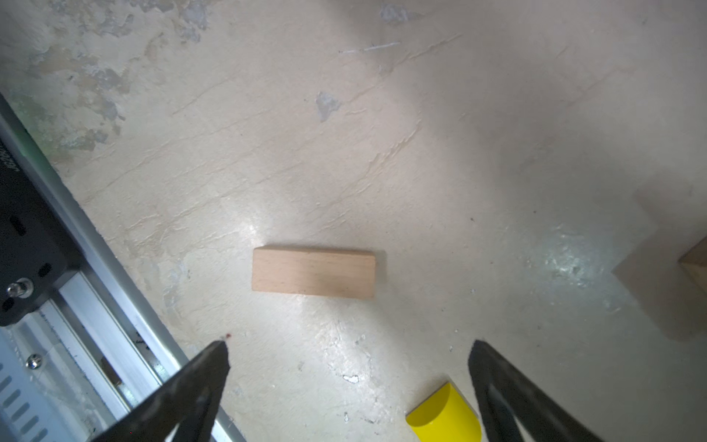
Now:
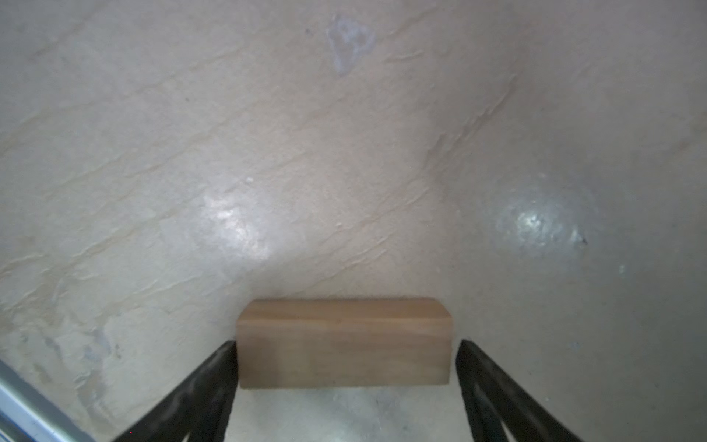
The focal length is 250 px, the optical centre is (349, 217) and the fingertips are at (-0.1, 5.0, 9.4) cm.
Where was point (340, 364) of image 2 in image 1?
[308, 277]
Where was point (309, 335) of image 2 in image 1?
[291, 260]
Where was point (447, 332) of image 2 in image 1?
[373, 265]
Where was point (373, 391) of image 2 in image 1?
[330, 300]
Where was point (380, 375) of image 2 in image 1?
[333, 288]
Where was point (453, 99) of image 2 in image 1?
[384, 133]
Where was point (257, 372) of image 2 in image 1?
[262, 281]
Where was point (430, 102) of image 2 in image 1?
[371, 135]
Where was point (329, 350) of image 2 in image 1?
[302, 270]
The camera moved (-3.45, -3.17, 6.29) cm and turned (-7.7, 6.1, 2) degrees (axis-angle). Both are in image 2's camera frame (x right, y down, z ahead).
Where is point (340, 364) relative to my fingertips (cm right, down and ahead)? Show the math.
Match in image 1: (308, 277)
Lens distortion: small
Without the rotation = (308, 277) rotated by (7.7, -6.1, -2) degrees = (283, 245)
Shift in y = 245 - 364 = -119 px
Pixels from centre = 245 - 217 = 28 px
Depth = (focal length × move down - pixels from centre × move ahead) / shift = (250 × (-3.17) - 28 × 6.29) / (-119) = (-792.5 - 176.12) / (-119) = -968.62 / (-119) = 8.1 cm
Right of the camera ≈ -0.3 cm
Down from the camera ≈ 4.5 cm
From the fingertips = (right, down, depth) - fingertips = (-0.3, 4.5, 8.1) - (-0.1, 5.0, 9.4) = (-0.2, -0.5, -1.3) cm
Between the fingers? maybe
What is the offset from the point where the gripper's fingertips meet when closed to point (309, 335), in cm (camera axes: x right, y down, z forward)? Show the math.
Match in image 1: (291, 260)
Lens distortion: small
Without the rotation = (291, 260) rotated by (7.7, -6.1, -2) degrees = (264, 229)
Shift in y = 229 - 335 = -106 px
Pixels from centre = 229 - 217 = 12 px
Depth = (focal length × move down - pixels from centre × move ahead) / shift = (250 × (-3.17) - 12 × 6.29) / (-106) = (-792.5 - 75.48) / (-106) = -867.98 / (-106) = 8.2 cm
Right of the camera ≈ -1.3 cm
Down from the camera ≈ 3.6 cm
From the fingertips = (right, down, depth) - fingertips = (-1.3, 3.6, 8.2) - (-0.1, 5.0, 9.4) = (-1.2, -1.4, -1.2) cm
Between the fingers? no
